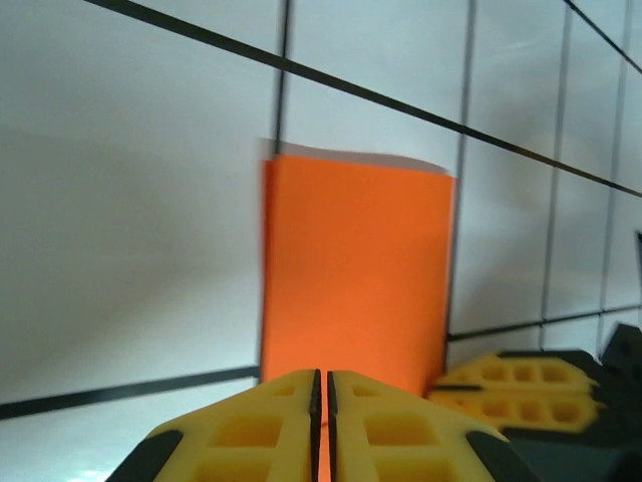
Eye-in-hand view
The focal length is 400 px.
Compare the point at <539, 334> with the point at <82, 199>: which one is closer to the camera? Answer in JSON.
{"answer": "point at <82, 199>"}
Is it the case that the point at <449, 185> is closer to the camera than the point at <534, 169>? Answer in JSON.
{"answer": true}
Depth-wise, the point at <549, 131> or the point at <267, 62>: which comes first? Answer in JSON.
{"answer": "point at <267, 62>"}
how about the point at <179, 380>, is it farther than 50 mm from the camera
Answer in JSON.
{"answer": true}
